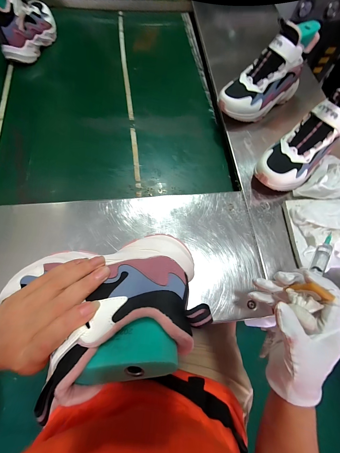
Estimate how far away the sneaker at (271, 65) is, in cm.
44.6
